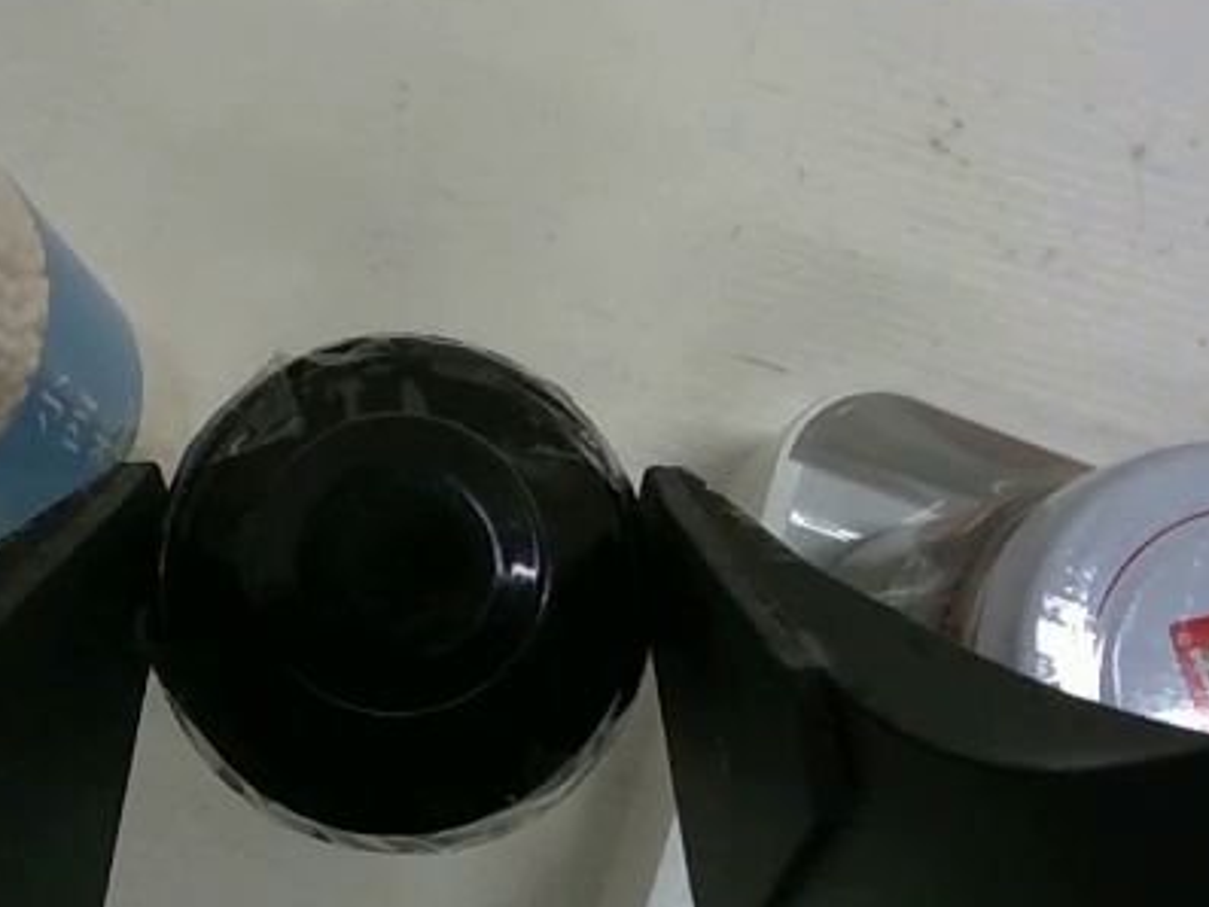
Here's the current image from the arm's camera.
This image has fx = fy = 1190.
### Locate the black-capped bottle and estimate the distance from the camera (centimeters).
<397, 585>, 12.2 cm

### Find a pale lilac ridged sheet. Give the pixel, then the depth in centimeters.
No pale lilac ridged sheet in this image.

